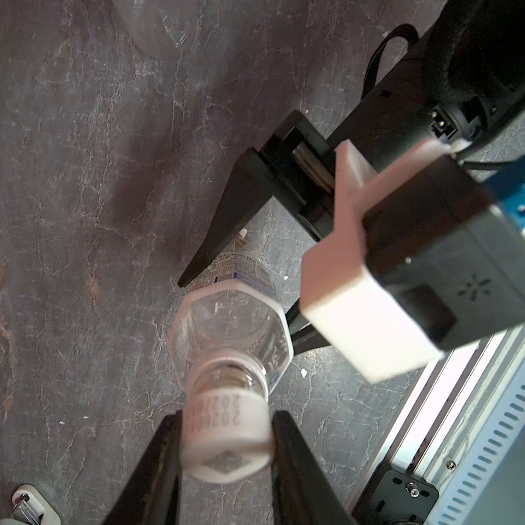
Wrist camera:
the white cap span across: 25 mm
